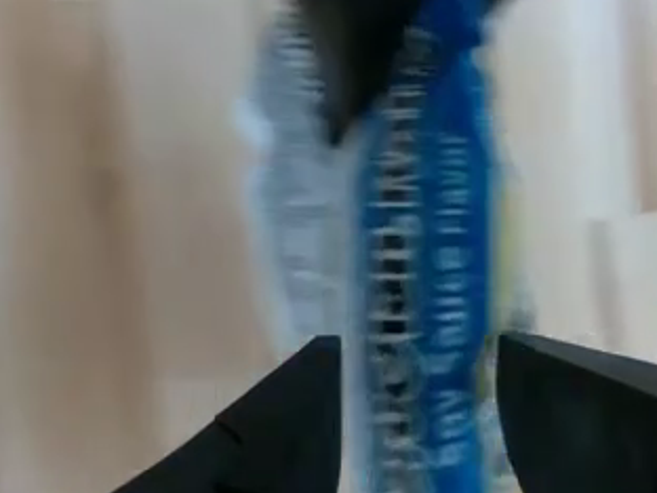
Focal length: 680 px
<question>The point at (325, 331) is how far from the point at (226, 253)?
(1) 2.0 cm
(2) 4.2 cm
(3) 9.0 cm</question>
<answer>(2)</answer>
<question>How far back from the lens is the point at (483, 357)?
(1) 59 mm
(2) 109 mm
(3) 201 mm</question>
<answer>(2)</answer>
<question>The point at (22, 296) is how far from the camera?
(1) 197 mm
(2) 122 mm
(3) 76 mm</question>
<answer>(1)</answer>
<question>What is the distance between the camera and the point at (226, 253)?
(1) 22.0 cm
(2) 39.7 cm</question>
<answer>(1)</answer>
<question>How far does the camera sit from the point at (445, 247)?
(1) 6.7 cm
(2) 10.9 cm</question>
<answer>(2)</answer>
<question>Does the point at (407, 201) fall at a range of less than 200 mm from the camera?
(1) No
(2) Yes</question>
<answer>(2)</answer>
